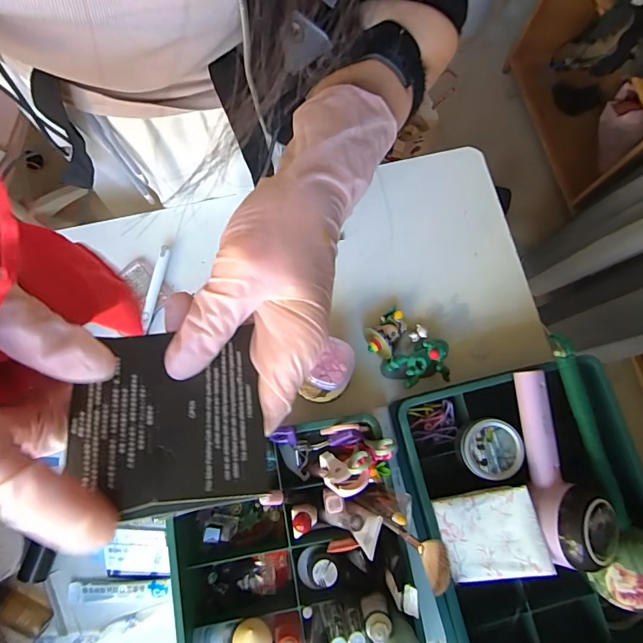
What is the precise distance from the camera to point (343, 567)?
1.511 ft

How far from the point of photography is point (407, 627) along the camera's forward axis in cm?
40.4

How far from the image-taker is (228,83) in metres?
0.361

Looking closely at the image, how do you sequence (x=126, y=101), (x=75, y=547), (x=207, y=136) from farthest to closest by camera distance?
(x=207, y=136) → (x=126, y=101) → (x=75, y=547)

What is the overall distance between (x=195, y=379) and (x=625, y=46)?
1.252m

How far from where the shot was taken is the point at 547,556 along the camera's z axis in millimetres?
390

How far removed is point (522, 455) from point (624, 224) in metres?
0.730

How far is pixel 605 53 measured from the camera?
99.8 centimetres

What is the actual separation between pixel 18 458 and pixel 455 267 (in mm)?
528

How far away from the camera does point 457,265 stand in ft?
1.873

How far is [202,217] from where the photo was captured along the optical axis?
1.945 feet

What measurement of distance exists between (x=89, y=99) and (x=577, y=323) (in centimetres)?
110.7

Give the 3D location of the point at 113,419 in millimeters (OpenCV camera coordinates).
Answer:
(-87, 41, 176)

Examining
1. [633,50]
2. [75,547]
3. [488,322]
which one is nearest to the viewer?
[75,547]

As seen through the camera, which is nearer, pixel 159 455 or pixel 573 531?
pixel 159 455

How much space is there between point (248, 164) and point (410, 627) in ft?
1.696

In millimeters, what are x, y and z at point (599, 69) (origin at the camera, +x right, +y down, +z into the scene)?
(668, -607, 1018)

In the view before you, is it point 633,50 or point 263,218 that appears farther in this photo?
point 633,50

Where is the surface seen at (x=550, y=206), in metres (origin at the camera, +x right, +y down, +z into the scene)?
(0.721, -0.361, 1.329)

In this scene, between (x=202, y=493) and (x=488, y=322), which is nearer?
(x=202, y=493)

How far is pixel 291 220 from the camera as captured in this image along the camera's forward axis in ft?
0.599

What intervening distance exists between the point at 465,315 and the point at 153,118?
42.7cm

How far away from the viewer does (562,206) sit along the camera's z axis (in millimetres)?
1305
